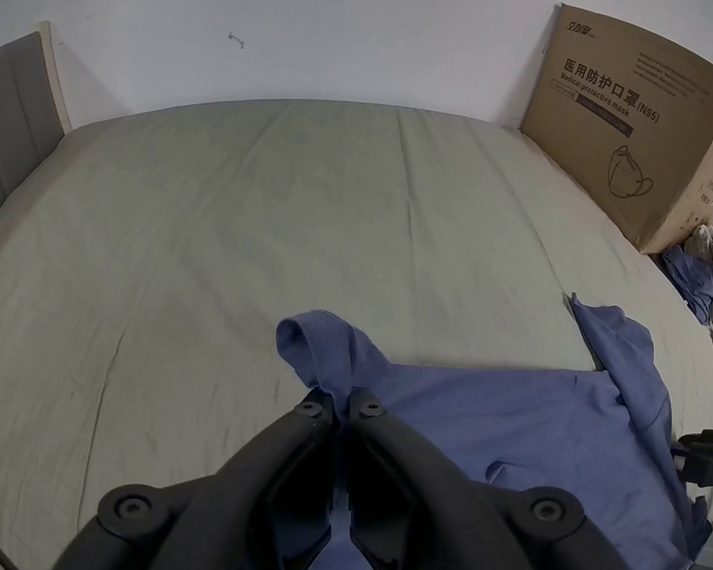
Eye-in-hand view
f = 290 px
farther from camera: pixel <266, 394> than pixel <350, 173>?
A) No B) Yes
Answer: A) No
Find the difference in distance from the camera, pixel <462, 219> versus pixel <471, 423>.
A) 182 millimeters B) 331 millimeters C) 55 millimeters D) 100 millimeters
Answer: A) 182 millimeters
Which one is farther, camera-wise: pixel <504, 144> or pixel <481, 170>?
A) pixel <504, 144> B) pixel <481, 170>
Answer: A) pixel <504, 144>
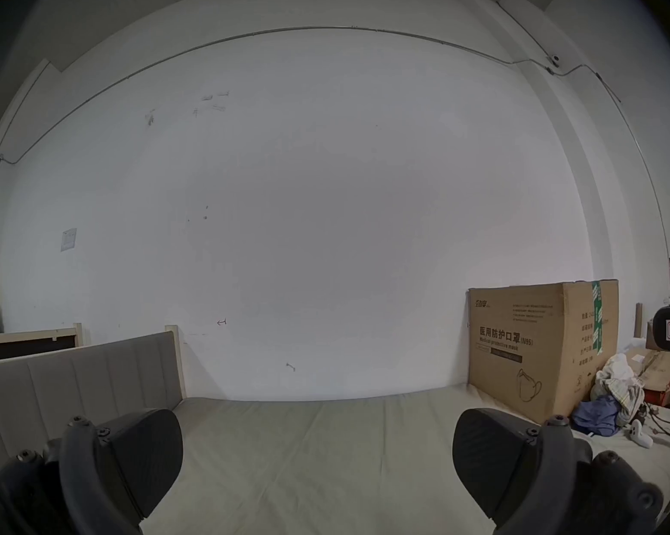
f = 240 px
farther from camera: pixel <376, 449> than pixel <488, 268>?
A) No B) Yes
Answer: A) No
